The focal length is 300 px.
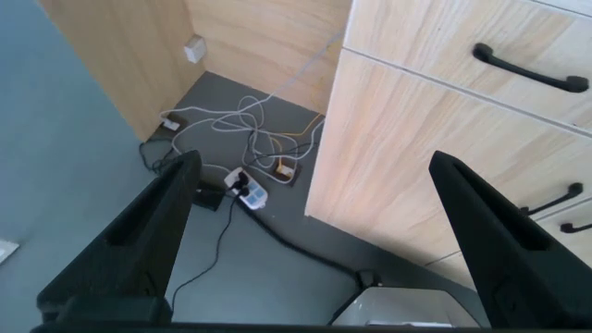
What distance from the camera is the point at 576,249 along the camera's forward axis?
59.3cm

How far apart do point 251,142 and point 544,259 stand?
109.7 cm

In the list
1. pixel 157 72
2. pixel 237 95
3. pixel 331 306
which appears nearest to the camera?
pixel 331 306

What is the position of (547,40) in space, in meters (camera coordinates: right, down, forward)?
(0.268, -0.140, 0.327)

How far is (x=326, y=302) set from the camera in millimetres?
935

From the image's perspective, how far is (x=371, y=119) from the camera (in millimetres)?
531

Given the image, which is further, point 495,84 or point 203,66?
point 203,66

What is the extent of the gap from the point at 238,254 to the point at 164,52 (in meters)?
0.724

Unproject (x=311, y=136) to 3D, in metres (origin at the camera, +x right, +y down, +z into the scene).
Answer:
(0.060, -0.132, 1.170)

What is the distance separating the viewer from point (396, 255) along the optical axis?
995 millimetres

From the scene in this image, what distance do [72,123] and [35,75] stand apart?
0.320 meters

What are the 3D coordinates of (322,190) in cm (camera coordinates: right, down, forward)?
(7.2, 5.0, 81.9)

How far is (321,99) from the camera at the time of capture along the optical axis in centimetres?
115.2

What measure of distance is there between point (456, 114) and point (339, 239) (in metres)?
0.653

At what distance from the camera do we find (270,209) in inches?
41.38

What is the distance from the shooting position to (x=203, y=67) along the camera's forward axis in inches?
49.66

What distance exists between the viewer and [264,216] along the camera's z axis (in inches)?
40.97

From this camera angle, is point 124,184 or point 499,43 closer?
point 499,43

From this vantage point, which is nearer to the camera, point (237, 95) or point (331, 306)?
point (331, 306)

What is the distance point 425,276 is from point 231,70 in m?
1.025

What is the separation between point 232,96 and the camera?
123.1cm

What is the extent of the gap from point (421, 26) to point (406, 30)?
0.018m

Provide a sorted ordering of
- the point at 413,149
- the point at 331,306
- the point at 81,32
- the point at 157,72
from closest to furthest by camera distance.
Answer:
the point at 413,149, the point at 81,32, the point at 331,306, the point at 157,72
